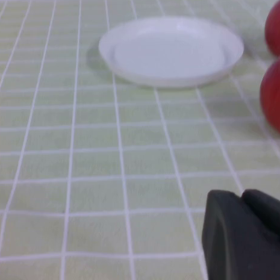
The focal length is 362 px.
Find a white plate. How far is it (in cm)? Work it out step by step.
Pixel: (170, 50)
Opposite edges: (99, 52), (243, 52)
Size in pixels = 243 - 99 = 144 px
Physical size ≈ 19.8 cm
Distance from the camera = focal length × physical size / size in pixels = 362 × 19.8 / 144 = 49.8 cm
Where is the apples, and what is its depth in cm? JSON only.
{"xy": [277, 93], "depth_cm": 34.9}
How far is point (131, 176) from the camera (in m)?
0.349
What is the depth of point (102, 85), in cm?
49.5
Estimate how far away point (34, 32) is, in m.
0.668
